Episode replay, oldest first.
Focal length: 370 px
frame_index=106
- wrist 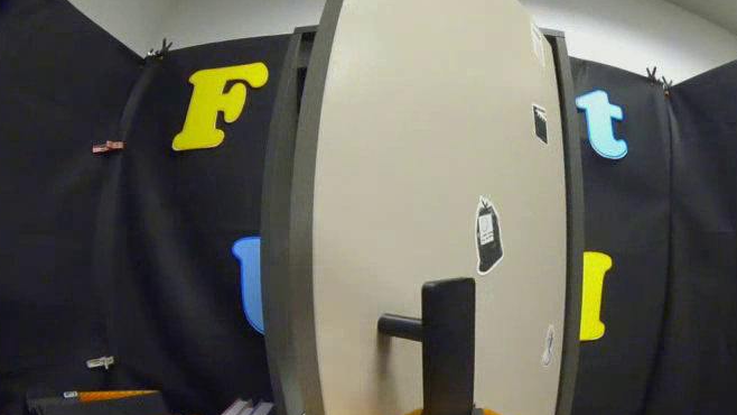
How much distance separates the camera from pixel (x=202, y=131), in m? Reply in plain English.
1.045 m from the camera.
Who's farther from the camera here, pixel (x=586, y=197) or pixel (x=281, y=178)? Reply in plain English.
Pixel (x=586, y=197) is more distant.
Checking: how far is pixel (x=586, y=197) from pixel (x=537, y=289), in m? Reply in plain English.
Somewhere around 0.911 m.
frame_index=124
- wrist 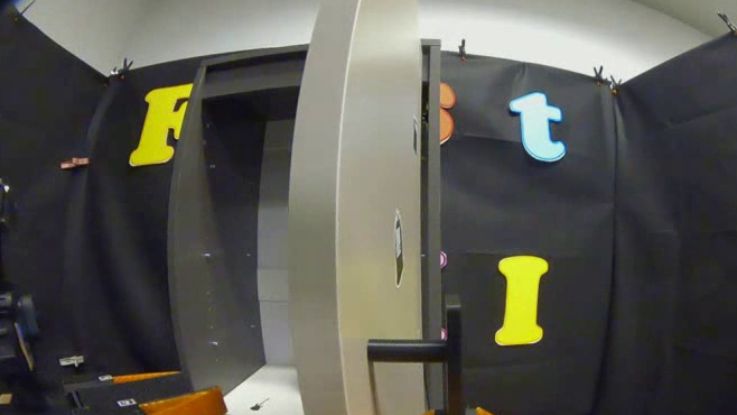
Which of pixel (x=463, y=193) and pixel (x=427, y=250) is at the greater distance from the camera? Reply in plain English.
Pixel (x=463, y=193) is the more distant one.
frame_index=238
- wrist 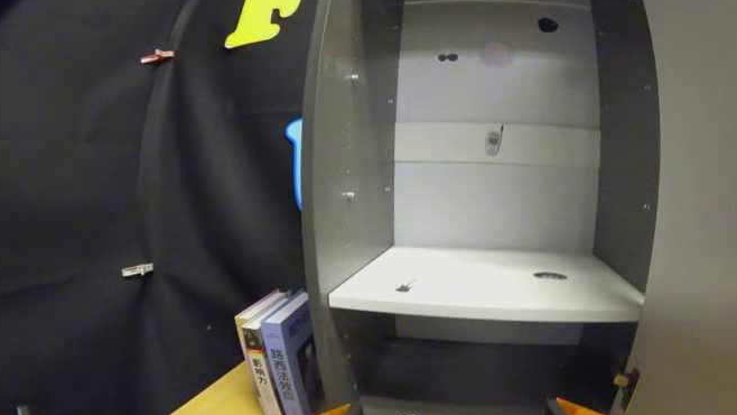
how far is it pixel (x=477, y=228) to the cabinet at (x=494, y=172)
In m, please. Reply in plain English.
I'd say 0.119 m.
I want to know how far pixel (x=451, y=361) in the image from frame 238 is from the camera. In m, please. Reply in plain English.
Pixel (x=451, y=361) in the image from frame 238 sits about 0.549 m away.
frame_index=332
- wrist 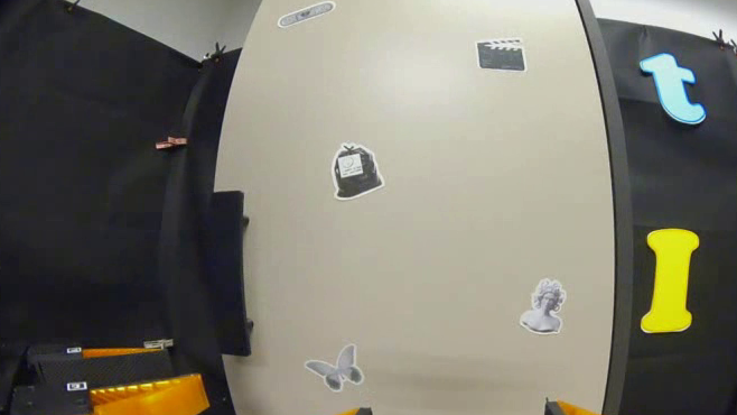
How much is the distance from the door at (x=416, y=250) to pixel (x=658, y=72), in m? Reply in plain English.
1.115 m or so.
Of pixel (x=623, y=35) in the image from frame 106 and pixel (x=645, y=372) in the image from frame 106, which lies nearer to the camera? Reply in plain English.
I'd say pixel (x=645, y=372) in the image from frame 106.
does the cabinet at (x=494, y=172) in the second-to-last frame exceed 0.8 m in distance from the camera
no
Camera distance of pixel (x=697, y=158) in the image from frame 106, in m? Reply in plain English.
I'd estimate 0.911 m.
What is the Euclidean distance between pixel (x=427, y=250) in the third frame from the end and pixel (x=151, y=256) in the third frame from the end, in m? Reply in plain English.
I'd say 0.948 m.
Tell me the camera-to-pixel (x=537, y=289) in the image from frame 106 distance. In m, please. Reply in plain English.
Maybe 0.310 m.
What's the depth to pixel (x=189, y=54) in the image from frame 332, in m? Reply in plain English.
It's roughly 1.300 m from the lens.
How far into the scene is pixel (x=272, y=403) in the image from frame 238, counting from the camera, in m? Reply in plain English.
Somewhere near 0.527 m.
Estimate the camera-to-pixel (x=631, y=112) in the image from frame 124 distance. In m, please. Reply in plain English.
About 1.103 m.
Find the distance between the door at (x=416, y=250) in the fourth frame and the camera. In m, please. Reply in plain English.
I'd say 0.341 m.
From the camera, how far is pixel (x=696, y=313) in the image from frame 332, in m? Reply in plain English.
Depth: 0.673 m.
